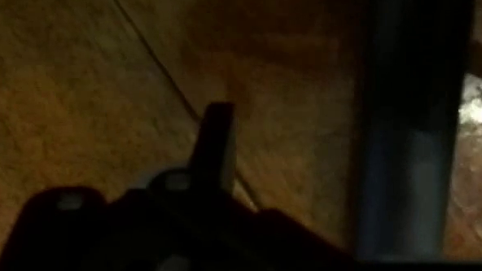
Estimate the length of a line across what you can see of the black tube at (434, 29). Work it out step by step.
Physical size ≈ 2.4 cm
Edge pixels: (371, 22), (470, 33)
Size in pixels = √((470 - 371)² + (33 - 22)²) = 100 px
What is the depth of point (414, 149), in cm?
15.7
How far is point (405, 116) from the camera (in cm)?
15.4
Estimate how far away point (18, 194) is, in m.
0.18
